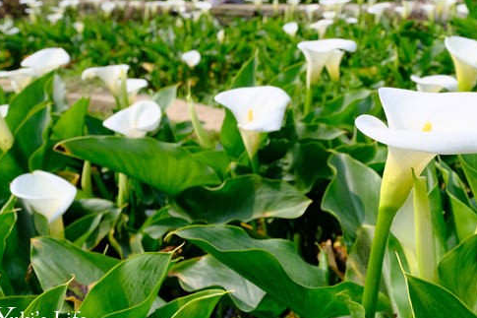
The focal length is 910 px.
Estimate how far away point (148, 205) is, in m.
1.320
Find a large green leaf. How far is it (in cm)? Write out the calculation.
Location: (273, 271)
Edges: (185, 227), (348, 310)
Size in the image = √((348 - 185)² + (310 - 227)²) = 183 px
True size ≈ 19.6 cm
Depth = focal length × true size / size in the image = 910 × 19.6 / 183 = 97.5 cm
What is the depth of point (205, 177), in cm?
121.6
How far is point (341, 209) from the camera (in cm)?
111.7
